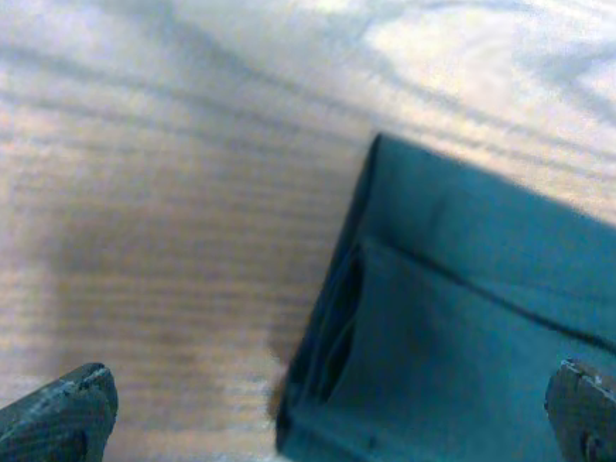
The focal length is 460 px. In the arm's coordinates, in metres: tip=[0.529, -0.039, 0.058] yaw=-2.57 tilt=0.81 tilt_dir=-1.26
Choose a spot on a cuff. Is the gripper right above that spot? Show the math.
Cuff: at (472, 336)
Where the gripper would land: (279, 381)
Error right in the picture ≈ 0.074 m
Error up in the picture ≈ 0.017 m
Picture right, in the arm's axes = (cos(yaw), sin(yaw)) = (cos(-2.57), sin(-2.57)) = (-0.841, -0.541)
Picture up, in the arm's axes = (-sin(yaw), cos(yaw)) = (0.541, -0.841)
Move = error right × picture right + error up × picture up = 0.074 × (-0.841, -0.541) + 0.017 × (0.541, -0.841) = (-0.053, -0.054) m
Target = tip + move = (0.529, -0.039) + (-0.053, -0.054) = (0.476, -0.093) m
Distance to move = √((-0.053)² + (-0.054)²) = 0.076 m
Lined up (within 0.02 m)? 0.076 ≥ 0.02, so no
